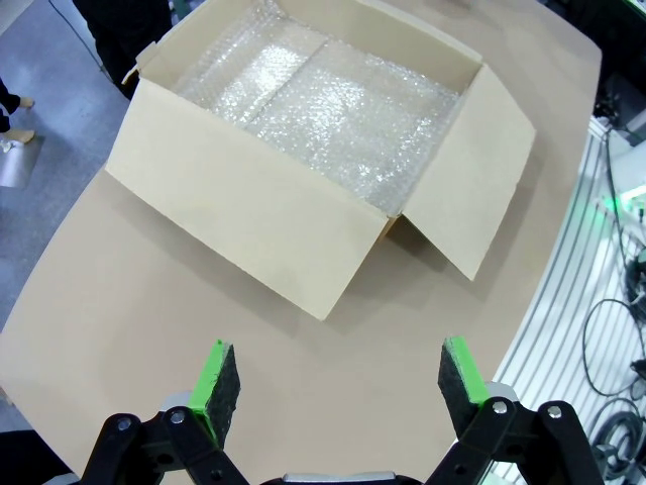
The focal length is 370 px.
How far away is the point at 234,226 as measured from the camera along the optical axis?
0.37 metres

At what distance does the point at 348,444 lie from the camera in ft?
1.24

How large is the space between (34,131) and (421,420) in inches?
89.58

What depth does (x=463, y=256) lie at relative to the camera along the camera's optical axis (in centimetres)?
36.4

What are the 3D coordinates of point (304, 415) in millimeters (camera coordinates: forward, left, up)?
(384, 21, -189)

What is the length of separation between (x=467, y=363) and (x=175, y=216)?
0.35 m

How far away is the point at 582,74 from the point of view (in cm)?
53.6

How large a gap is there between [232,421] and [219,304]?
0.452 ft

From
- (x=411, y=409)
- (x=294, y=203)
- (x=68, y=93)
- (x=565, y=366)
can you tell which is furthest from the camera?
(x=68, y=93)

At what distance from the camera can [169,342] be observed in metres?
0.40

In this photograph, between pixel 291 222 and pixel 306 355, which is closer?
pixel 291 222

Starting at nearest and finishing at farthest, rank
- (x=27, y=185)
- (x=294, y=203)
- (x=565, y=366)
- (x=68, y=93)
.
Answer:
(x=294, y=203) → (x=565, y=366) → (x=27, y=185) → (x=68, y=93)

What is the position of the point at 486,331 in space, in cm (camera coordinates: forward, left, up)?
(41.3, -20.1, -10.3)

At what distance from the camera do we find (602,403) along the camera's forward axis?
518 millimetres

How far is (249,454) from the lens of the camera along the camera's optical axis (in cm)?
37.0

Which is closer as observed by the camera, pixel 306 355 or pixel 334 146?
pixel 306 355

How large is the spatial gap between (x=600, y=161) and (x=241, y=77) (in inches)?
30.56

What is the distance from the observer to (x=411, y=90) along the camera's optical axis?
473mm

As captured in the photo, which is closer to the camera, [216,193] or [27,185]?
[216,193]

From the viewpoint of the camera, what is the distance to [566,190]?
46.7 cm

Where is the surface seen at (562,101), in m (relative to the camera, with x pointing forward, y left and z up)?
(0.511, -0.423, 0.258)

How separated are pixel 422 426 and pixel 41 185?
1986 millimetres

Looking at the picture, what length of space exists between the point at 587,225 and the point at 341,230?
588 millimetres
